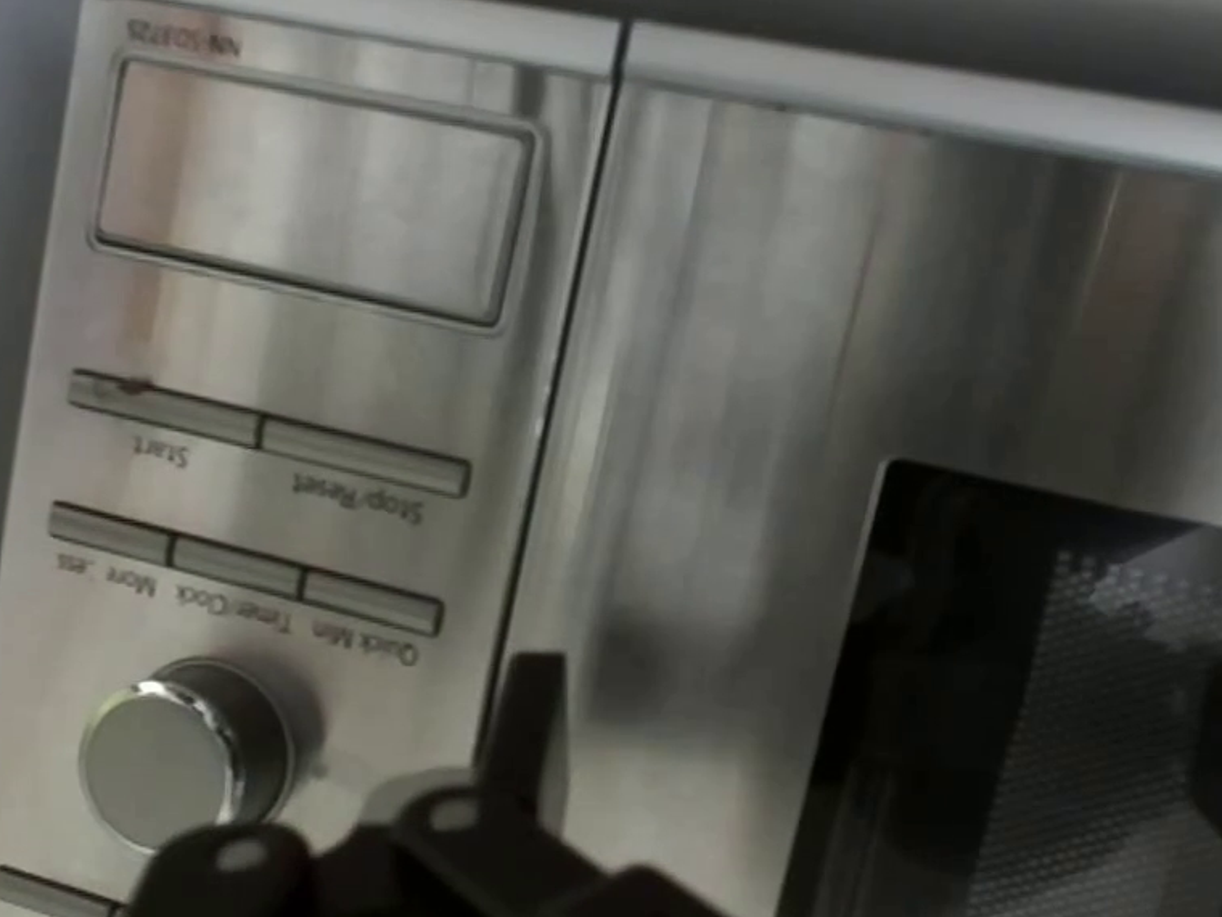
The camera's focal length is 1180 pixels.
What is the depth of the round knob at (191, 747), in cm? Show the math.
Physical size ≈ 3.0 cm
Opposite edges: (83, 779), (282, 722)
Apparent size = √((282 - 83)² + (779 - 722)²) = 207 px
Depth = focal length · physical size / apparent size = 1180 · 3.0 / 207 = 17.1 cm
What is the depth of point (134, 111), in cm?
18.4
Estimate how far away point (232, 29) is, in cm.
17.9
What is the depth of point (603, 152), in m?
0.172
